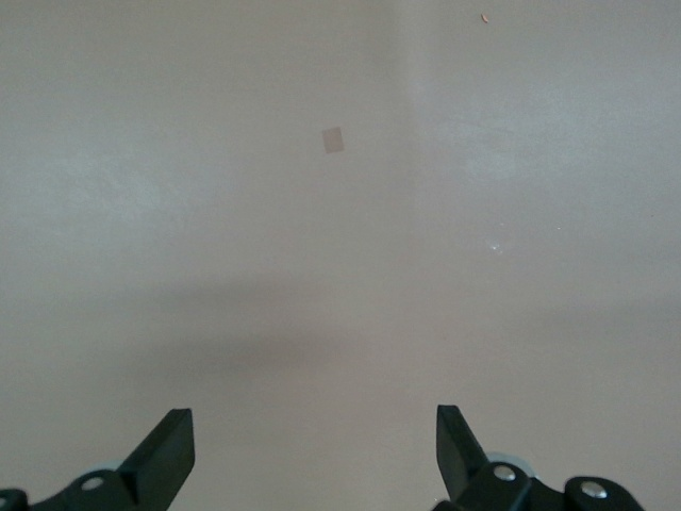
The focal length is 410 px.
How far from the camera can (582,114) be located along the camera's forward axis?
495mm

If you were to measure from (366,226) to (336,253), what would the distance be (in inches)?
2.06

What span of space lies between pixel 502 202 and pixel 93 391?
24.12 inches

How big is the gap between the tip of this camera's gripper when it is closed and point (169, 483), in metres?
0.06

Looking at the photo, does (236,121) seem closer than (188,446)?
No

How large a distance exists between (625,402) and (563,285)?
0.18 m

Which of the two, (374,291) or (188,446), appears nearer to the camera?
(188,446)

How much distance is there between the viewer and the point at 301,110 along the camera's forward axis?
514 millimetres

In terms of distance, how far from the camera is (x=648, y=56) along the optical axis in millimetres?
483

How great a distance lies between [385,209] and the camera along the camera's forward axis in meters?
0.52

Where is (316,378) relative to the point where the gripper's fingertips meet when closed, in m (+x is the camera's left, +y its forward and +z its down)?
(0.026, 0.393, 0.097)

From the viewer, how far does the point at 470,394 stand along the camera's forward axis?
546 mm

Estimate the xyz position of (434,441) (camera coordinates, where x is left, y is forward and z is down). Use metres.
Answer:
(-0.123, 0.557, 0.246)

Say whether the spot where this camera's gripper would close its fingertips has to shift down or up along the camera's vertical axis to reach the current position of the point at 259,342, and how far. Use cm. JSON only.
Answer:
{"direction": "down", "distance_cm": 4.8}

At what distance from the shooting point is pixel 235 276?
21.49 inches

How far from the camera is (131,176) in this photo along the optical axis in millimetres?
536

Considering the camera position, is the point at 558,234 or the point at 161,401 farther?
the point at 161,401

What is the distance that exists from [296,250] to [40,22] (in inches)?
16.96

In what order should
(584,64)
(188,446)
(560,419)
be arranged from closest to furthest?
(188,446) → (584,64) → (560,419)

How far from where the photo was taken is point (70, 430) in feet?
1.92

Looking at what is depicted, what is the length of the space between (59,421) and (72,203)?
1.023 feet

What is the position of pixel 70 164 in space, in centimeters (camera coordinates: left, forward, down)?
(36.0, 53.9, -12.6)

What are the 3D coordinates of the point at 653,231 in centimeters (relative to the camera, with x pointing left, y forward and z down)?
(-38.5, 50.7, -3.5)

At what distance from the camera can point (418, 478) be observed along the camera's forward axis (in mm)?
565

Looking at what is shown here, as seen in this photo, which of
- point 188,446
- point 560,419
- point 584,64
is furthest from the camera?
point 560,419

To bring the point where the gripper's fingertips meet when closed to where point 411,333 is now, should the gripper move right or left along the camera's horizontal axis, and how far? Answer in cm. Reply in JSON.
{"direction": "right", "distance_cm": 9.9}

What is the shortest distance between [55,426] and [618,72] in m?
0.88
